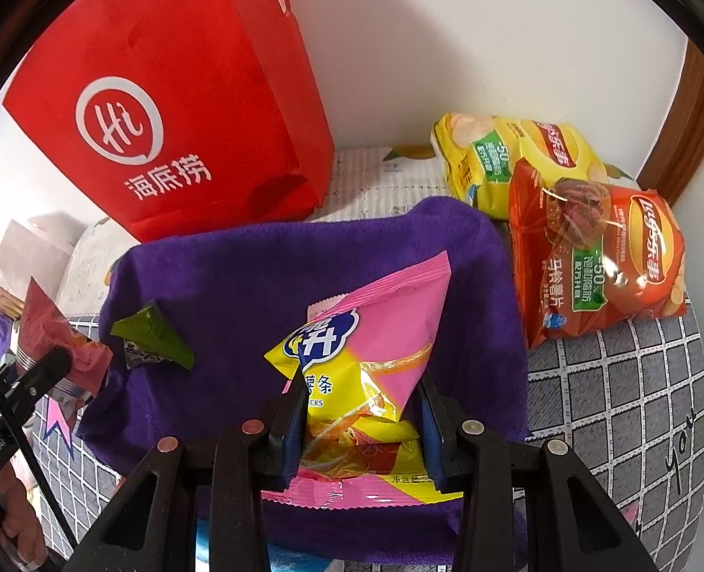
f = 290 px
In camera coordinates, point (147, 420) has a depth of 185 mm.
Point (300, 322) has a depth from the camera of 199 mm.
The actual distance between point (488, 110) and the yellow-and-pink bag @ (370, 354) is close to 286 mm.
Between the yellow-and-pink bag @ (370, 354) and point (347, 145), the lens is nearest to the yellow-and-pink bag @ (370, 354).
The camera depth at point (299, 521) is 134 mm.
The distance between the lens and point (452, 507) is 124 mm.
From the viewpoint of this photo, point (488, 110) is 237 mm away.
